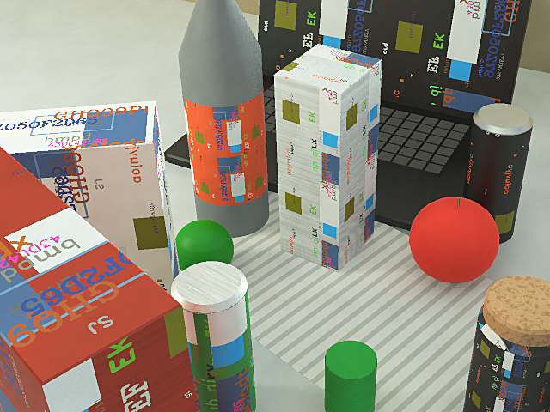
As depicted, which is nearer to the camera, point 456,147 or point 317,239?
point 317,239

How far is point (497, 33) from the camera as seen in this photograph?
2.953 ft

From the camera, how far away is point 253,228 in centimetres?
80.4

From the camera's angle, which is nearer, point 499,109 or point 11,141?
point 11,141

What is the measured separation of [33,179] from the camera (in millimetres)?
395

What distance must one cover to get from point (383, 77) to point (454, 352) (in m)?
0.426

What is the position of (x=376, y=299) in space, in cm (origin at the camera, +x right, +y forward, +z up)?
(9.3, 72.2, -8.5)

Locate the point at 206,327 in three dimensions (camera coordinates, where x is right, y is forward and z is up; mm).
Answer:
(-46, 536, -82)

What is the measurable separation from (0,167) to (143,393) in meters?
0.151

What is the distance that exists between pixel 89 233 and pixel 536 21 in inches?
33.13

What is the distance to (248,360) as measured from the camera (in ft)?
1.899

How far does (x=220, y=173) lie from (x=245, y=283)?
226 mm

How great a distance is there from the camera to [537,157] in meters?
0.902

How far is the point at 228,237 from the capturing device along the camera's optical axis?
2.406 ft

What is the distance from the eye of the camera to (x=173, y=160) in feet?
2.990

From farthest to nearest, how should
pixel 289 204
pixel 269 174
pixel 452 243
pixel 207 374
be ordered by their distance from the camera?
pixel 269 174 > pixel 289 204 > pixel 452 243 > pixel 207 374

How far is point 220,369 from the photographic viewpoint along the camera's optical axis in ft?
1.842
